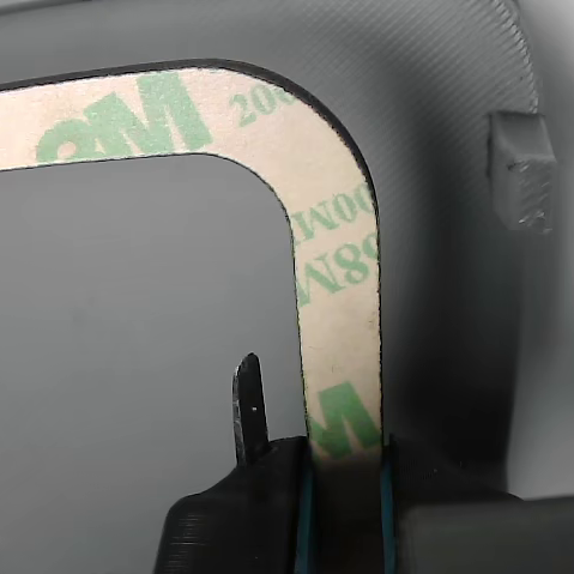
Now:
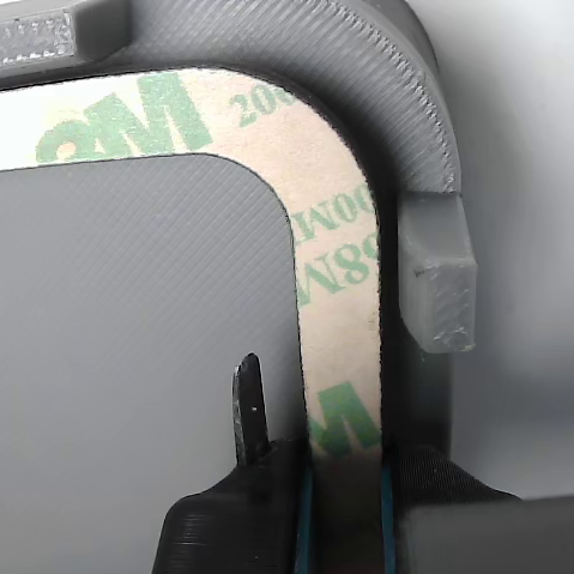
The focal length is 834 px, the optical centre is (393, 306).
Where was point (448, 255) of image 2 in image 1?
[535, 154]
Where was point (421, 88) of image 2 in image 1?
[515, 27]
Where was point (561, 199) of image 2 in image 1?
out of view
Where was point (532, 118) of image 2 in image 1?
out of view
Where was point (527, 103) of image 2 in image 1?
out of view
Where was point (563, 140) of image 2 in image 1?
out of view
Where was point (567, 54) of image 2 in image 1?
out of view
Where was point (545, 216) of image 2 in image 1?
out of view
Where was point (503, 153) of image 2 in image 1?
out of view
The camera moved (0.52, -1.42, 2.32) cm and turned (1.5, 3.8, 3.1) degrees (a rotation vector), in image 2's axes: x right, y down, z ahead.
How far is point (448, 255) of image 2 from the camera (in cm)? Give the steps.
Same point in image 1: (535, 154)
Lens distortion: small
Corrected for the turn = (535, 154) rotated by (-1.5, -3.8, -3.1) degrees = (470, 172)
Shift in y = 172 - 255 = -83 px
Pixels from centre = 172 - 306 = -134 px
Depth = (focal length * move down - pixels from centre * move ahead) / shift = (834 * (-1.42) - (-134) * 2.32) / (-83) = (-1184.28 - (-310.88)) / (-83) = -873.4 / (-83) = 10.5 cm
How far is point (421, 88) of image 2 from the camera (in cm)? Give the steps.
Same point in image 1: (515, 27)
Lens distortion: too large to triangulate
Depth by eye ≈ 10.5 cm
